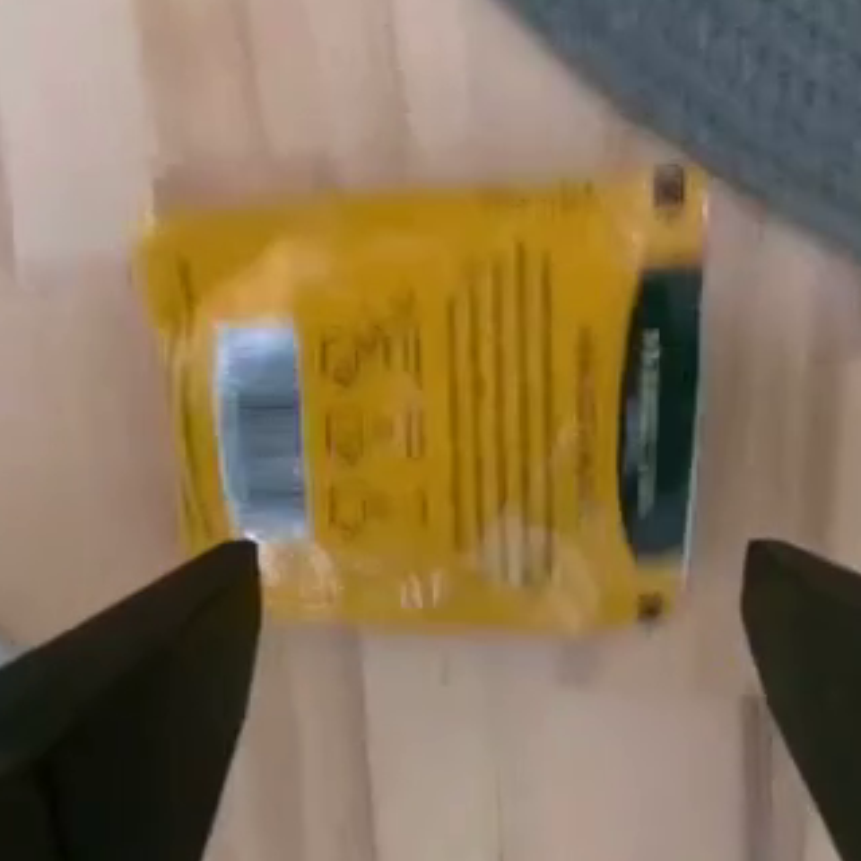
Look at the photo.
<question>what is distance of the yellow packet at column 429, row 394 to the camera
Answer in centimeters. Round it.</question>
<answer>11</answer>
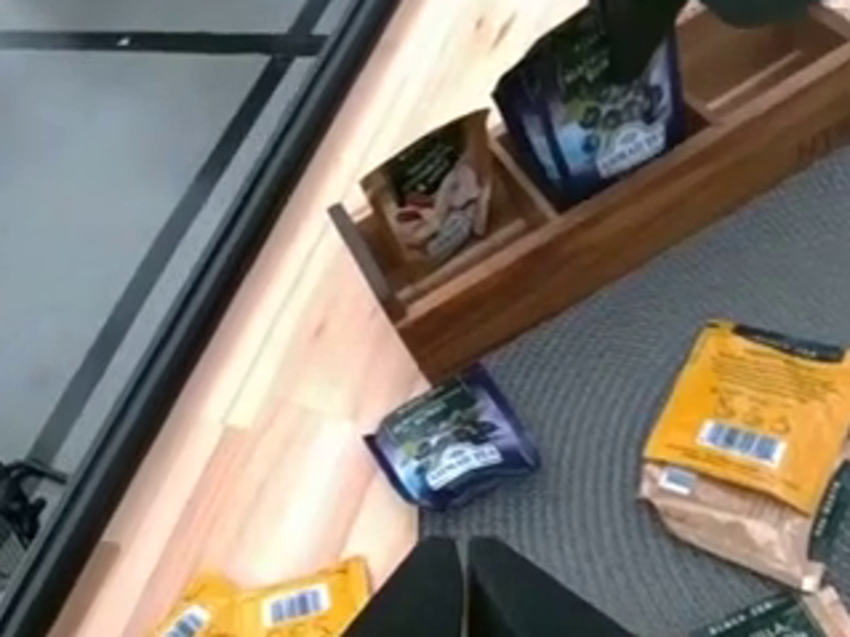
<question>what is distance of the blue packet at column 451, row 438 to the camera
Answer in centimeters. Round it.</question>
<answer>37</answer>
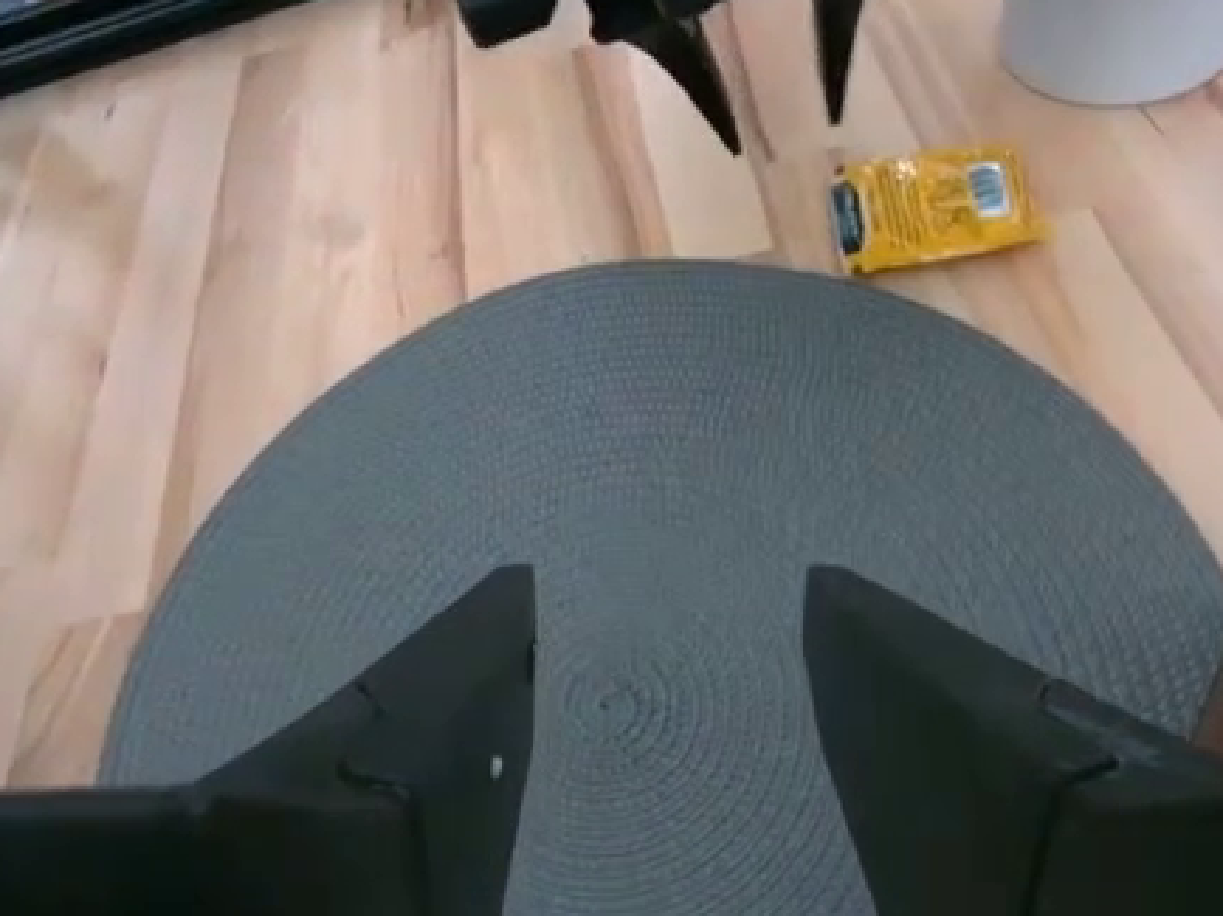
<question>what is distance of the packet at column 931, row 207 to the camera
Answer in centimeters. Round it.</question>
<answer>36</answer>
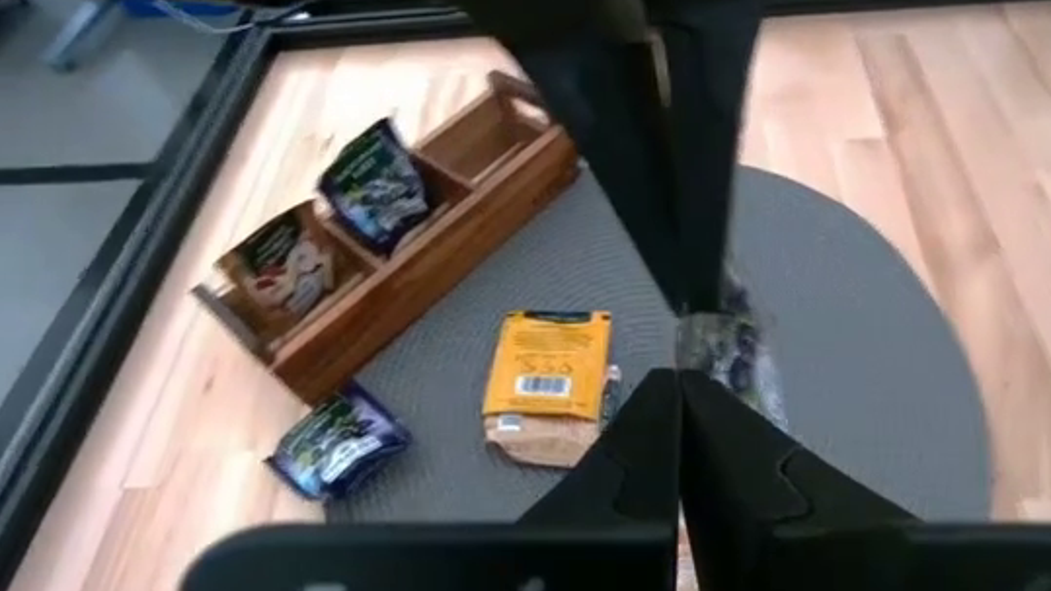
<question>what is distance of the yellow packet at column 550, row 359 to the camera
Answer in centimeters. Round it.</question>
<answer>37</answer>
